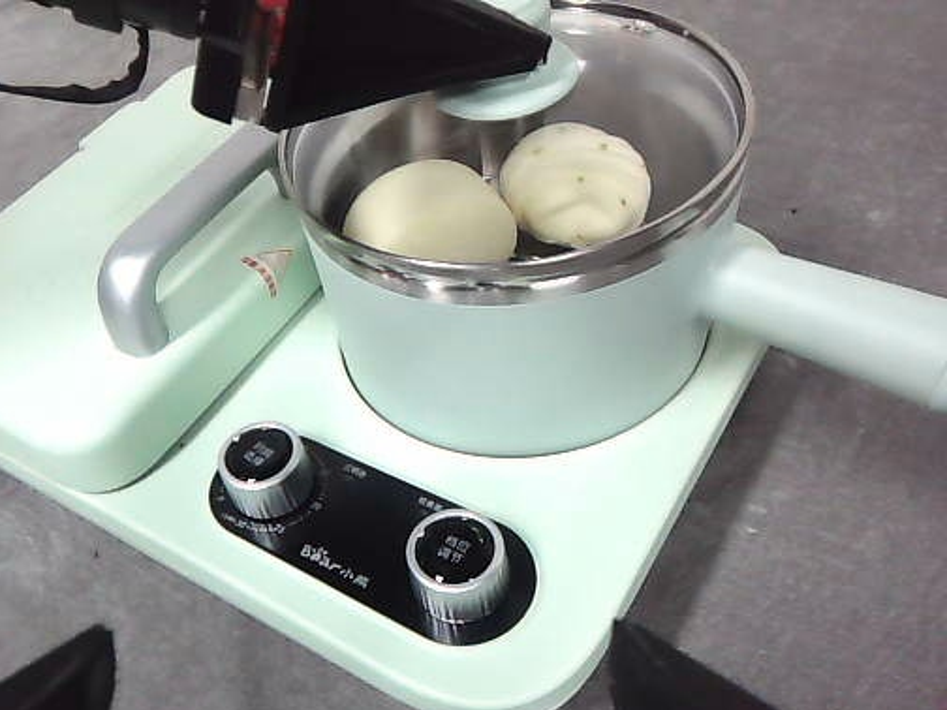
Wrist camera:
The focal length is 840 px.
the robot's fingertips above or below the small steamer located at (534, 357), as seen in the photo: Below.
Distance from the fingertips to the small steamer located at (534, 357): 6.8 inches.
